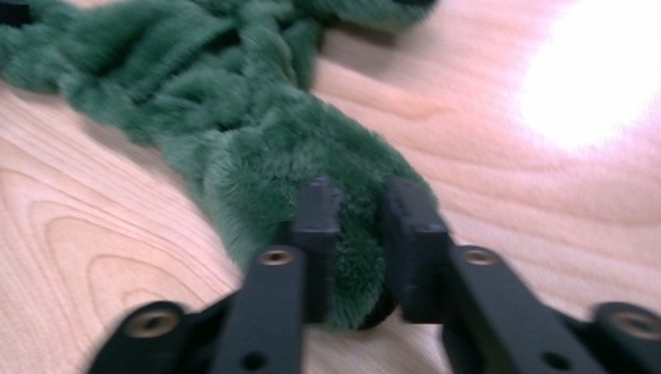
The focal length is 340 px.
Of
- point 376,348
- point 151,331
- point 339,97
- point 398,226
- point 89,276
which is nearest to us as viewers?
point 151,331

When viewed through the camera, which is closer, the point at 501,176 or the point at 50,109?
the point at 501,176

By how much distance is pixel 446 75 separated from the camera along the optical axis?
0.500ft

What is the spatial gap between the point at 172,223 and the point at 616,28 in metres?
0.213

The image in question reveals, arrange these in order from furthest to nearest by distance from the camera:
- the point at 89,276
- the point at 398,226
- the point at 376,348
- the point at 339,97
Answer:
the point at 339,97
the point at 89,276
the point at 376,348
the point at 398,226

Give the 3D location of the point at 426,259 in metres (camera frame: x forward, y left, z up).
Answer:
(0.072, -0.021, -0.015)

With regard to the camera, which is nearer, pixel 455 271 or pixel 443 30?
pixel 455 271

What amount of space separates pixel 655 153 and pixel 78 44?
0.227 meters

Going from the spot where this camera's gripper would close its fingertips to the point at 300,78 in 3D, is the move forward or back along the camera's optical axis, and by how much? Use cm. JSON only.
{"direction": "forward", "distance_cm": 4.0}

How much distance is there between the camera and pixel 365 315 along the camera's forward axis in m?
0.086

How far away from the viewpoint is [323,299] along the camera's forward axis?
74 mm

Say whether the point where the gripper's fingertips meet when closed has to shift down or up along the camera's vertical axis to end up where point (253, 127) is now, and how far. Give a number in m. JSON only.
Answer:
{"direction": "up", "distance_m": 0.027}

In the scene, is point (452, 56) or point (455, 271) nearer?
point (455, 271)

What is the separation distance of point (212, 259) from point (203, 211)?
0.021 meters

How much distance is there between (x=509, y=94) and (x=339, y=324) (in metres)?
0.119

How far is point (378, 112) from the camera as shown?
0.476 feet

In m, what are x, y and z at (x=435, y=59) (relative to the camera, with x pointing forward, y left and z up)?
(0.159, -0.050, 0.060)

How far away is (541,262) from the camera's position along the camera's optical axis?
10.5 centimetres

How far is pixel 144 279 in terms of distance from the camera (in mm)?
116

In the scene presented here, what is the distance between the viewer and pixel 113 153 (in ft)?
0.487

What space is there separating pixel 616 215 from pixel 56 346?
0.187 m

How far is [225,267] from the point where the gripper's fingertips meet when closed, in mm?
48

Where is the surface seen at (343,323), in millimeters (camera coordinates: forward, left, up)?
(86, -4, -34)

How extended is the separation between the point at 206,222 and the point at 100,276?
0.132 ft

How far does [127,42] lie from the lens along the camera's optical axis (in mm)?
145

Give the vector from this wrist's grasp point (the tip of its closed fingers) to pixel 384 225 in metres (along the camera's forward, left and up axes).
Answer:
(-0.025, -0.005, -0.001)

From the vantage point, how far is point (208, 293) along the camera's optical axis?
108 mm
